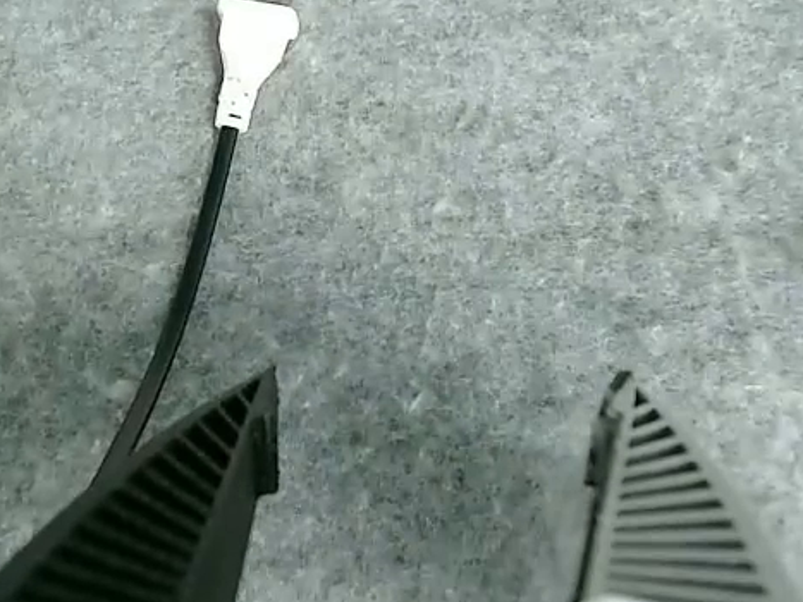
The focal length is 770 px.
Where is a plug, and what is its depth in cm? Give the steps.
Location: (258, 30)
Edges: (220, 48), (285, 49)
Size in pixels = √((285 - 220)² + (49 - 48)²) = 65 px
Real size ≈ 1.9 cm
Depth = focal length · real size / size in pixels = 770 · 1.9 / 65 = 22.5 cm
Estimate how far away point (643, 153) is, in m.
0.221
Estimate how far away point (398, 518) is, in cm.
19.7
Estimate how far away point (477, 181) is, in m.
0.222
